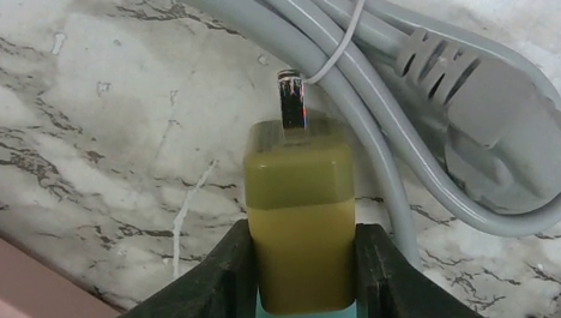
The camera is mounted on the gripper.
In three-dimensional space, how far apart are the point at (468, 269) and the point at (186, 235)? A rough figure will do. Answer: 99 mm
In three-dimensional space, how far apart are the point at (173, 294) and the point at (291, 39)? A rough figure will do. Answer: 65 mm
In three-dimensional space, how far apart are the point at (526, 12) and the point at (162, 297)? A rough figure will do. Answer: 135 mm
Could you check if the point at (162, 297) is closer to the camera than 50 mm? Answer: No
